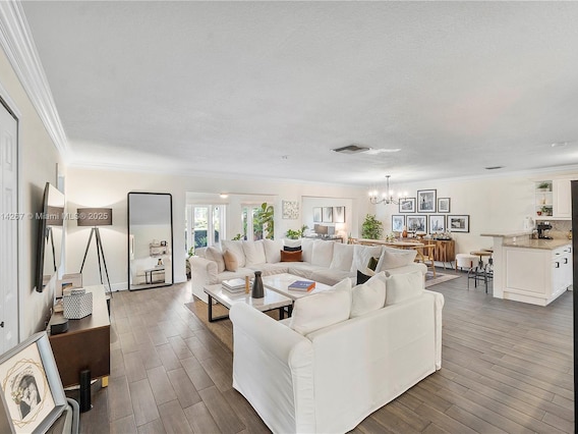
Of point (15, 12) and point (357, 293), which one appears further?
point (357, 293)

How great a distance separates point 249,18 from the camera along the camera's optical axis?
1.49 meters

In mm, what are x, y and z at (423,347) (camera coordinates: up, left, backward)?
(-1141, -1179, -2518)

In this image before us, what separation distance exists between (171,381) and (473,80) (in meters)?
3.45

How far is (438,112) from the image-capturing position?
109 inches

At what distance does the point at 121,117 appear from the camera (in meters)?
3.04

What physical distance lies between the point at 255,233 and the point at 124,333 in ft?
15.0

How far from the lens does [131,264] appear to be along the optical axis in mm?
5877

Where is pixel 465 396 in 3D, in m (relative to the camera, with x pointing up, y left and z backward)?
(-1.42, -1.40, -2.27)

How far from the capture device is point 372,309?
226 cm

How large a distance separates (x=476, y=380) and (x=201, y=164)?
5.14 m

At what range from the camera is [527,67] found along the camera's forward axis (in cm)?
189

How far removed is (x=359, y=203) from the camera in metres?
9.71

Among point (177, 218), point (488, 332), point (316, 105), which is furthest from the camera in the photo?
point (177, 218)

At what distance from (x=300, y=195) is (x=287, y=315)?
178 inches

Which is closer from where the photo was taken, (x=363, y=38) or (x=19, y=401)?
(x=19, y=401)

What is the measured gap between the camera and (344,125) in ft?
10.5

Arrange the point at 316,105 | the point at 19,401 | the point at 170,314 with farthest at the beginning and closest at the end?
1. the point at 170,314
2. the point at 316,105
3. the point at 19,401

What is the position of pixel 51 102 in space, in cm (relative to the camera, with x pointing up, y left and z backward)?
(100, 207, -269)

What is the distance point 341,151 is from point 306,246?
248 centimetres

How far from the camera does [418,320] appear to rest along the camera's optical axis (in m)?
2.48

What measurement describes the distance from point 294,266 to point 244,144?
8.79 ft

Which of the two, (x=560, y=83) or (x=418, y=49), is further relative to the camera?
(x=560, y=83)
